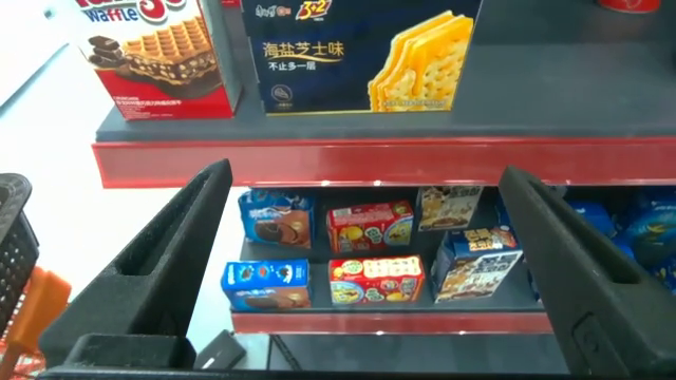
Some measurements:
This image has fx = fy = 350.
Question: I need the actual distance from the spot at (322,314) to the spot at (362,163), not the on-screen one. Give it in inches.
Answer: 14.1

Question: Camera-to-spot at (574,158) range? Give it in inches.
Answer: 10.4

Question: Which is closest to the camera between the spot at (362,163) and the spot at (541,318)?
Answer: spot at (362,163)

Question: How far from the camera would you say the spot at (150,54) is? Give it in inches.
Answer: 9.5

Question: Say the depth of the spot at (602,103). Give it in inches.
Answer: 10.7

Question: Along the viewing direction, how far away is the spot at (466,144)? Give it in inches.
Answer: 10.2

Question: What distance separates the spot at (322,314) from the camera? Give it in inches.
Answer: 21.7

